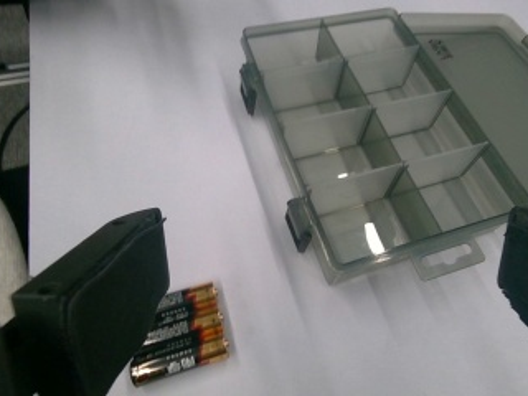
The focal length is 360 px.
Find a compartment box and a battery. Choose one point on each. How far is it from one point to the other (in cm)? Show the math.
Compartment box: at (436, 129), depth ≈ 28.8 cm
Battery: at (174, 362), depth ≈ 18.4 cm
Gap across the image ≈ 22.3 cm
Depth gap = 28.8 - 18.4 = 10.4 cm
Straight-line distance = sqrt(gap across the image^2 + depth gap^2) = sqrt(22.3^2 + 10.4^2) = 24.6 cm
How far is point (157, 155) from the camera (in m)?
0.259
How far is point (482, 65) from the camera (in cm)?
32.8
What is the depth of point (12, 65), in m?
1.258
